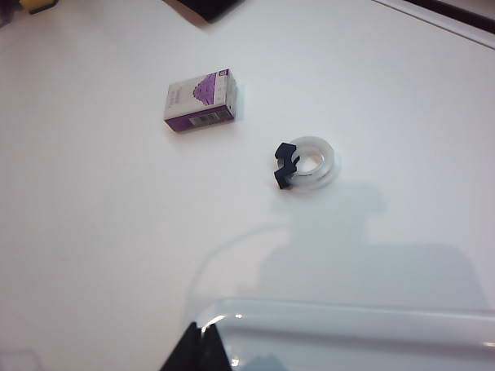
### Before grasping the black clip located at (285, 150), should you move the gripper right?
yep

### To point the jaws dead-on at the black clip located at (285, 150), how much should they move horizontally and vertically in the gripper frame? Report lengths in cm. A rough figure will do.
5 centimetres to the right / 6 centimetres down

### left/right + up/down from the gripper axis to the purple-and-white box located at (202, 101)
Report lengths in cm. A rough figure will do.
4 centimetres to the left / 4 centimetres down

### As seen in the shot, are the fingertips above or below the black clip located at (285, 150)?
below

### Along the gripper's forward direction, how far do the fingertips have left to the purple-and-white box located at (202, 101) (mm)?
322 millimetres

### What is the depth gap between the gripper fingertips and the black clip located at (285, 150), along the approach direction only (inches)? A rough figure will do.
9 inches

